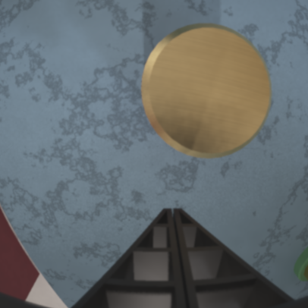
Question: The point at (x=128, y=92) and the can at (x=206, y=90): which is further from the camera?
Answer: point at (x=128, y=92)

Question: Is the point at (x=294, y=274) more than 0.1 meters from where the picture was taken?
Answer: yep

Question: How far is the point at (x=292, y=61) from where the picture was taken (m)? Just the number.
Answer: 0.199

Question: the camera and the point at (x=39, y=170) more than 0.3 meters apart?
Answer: nope

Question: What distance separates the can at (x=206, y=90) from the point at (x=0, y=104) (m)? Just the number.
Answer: 0.233

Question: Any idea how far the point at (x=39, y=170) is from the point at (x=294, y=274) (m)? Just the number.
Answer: 0.446

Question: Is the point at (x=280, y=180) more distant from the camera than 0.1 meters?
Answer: yep

